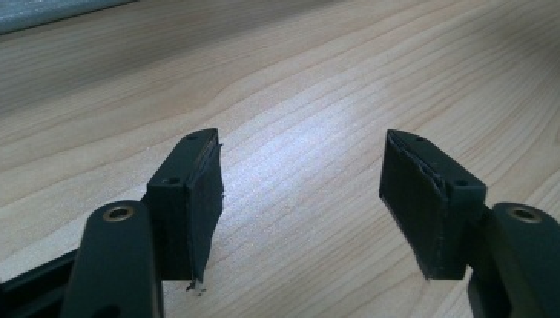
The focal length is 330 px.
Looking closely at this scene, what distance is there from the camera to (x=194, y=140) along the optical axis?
9.9 centimetres

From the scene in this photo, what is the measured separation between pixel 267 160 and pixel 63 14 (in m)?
0.126

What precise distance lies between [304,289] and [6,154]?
131mm

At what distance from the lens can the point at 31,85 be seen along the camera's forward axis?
0.147m

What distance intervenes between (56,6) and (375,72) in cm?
17.3

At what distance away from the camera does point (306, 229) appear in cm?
14.7

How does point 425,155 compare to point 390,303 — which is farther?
point 390,303

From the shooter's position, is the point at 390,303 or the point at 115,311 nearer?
the point at 115,311

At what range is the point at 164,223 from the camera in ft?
0.260

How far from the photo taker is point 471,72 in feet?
0.731

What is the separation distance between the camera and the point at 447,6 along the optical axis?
25.1cm

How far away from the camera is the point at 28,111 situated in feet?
0.466

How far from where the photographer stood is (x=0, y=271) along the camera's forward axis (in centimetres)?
11.5

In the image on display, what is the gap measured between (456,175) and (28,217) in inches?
5.72

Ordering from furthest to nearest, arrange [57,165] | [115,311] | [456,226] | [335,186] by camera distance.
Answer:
[335,186] → [57,165] → [456,226] → [115,311]

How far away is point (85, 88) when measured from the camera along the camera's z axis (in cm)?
15.3

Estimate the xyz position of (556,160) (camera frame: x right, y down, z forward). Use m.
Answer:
(0.170, 0.001, 0.203)

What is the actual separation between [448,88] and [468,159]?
5.0 centimetres

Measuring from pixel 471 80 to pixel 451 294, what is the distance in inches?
5.58

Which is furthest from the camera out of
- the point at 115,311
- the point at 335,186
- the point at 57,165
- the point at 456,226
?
the point at 335,186

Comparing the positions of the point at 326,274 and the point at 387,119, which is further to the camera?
the point at 387,119

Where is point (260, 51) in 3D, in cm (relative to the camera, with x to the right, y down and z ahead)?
(-1.1, -6.0, 18.8)

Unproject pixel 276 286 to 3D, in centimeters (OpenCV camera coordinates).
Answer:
(-0.1, 5.1, 13.4)
